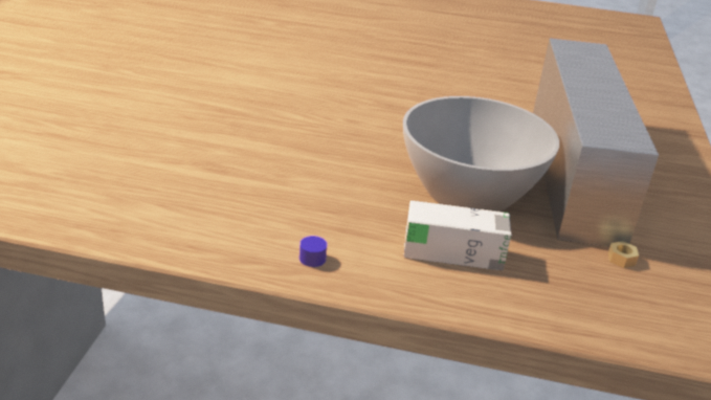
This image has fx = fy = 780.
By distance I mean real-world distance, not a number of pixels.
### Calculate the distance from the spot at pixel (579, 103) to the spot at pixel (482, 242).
About 0.159 m

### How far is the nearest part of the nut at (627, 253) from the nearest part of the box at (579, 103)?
About 0.005 m

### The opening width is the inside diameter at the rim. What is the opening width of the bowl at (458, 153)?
About 0.124 m

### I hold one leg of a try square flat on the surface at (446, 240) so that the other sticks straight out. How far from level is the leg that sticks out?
About 0°

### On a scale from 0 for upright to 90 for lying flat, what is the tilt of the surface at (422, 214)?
About 90°

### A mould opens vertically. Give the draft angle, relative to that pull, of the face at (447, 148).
About 31°

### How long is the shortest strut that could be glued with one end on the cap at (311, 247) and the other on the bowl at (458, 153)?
About 0.107 m

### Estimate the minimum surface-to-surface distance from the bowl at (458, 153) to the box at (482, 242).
About 0.023 m

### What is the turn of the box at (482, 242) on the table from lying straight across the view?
About 6°

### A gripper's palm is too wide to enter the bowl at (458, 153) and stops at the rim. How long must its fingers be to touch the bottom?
About 0.057 m

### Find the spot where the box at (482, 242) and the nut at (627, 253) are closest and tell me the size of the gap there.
About 0.084 m

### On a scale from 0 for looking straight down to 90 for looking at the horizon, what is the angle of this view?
About 57°

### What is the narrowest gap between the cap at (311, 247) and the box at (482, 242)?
About 0.059 m

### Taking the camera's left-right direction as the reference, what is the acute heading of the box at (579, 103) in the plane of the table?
About 84°

